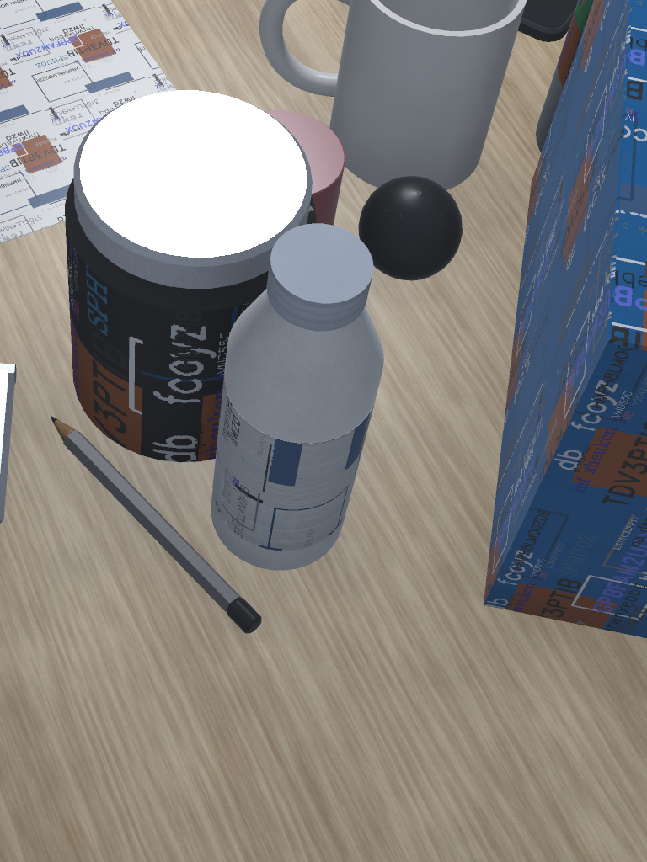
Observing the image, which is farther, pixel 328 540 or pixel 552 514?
pixel 328 540

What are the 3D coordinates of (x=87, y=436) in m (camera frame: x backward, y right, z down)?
(-0.538, -0.089, 0.002)

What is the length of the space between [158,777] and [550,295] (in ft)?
0.707

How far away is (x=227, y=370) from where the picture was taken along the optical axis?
44.7 centimetres

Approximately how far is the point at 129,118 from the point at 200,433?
0.377 ft

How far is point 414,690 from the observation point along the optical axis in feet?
1.628

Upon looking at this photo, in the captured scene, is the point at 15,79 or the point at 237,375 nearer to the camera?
the point at 237,375

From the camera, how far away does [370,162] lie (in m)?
0.617

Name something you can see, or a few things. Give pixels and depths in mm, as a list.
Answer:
- jar (173, 258): 440 mm
- pencil (160, 529): 511 mm

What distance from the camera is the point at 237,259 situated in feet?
1.454

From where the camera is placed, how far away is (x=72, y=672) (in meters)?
0.485

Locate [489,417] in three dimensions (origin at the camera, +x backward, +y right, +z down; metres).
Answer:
(-0.565, 0.066, -0.005)

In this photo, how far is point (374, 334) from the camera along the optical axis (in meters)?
0.440

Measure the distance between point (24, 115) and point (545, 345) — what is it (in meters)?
0.269

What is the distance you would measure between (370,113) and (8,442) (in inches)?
8.09

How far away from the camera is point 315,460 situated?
0.455m

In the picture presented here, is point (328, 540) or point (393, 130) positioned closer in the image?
point (328, 540)

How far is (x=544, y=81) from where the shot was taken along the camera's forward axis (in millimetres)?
677
